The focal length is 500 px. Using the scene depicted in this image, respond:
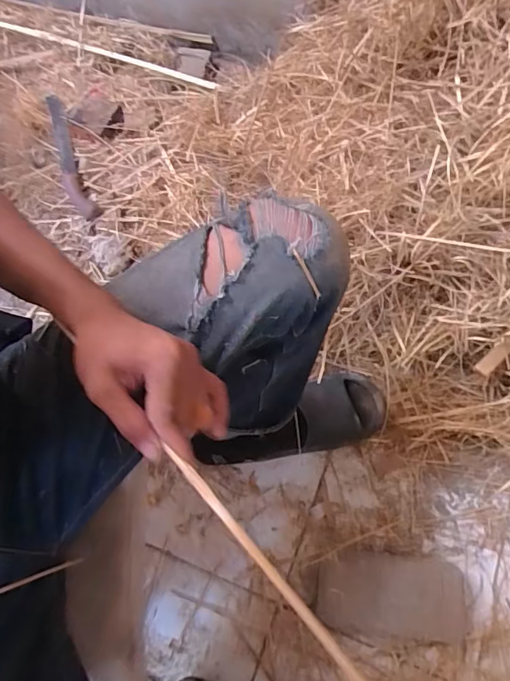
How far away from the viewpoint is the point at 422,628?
697 mm

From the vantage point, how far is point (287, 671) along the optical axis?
744 millimetres

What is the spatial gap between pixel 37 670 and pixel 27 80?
53.01 inches

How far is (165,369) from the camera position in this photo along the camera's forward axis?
1.168ft

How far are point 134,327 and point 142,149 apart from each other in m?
0.843

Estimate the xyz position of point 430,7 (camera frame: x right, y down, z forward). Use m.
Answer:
(0.248, -0.471, 0.709)

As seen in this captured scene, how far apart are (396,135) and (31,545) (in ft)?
2.261

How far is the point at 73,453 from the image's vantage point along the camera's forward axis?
502 mm

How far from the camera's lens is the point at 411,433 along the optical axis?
84.1 cm

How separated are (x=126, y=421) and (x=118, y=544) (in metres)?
0.296

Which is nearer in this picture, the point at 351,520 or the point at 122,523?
the point at 122,523

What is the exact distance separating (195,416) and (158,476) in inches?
20.60

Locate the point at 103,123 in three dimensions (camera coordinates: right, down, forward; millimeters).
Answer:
(-344, -493, 1138)

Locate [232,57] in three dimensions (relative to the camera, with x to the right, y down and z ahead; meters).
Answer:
(-0.056, -0.708, 1.251)

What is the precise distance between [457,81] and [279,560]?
75.3cm

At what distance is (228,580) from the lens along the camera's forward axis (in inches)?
31.47

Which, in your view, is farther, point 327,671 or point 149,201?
point 149,201

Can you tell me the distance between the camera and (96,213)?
1069 millimetres

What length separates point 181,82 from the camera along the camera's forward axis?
119.7cm

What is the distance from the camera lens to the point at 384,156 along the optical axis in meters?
0.733

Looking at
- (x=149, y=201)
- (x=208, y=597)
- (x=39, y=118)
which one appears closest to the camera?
(x=208, y=597)

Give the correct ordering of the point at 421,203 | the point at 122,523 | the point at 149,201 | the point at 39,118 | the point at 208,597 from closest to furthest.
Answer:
the point at 122,523
the point at 421,203
the point at 208,597
the point at 149,201
the point at 39,118

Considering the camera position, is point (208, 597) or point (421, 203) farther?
point (208, 597)
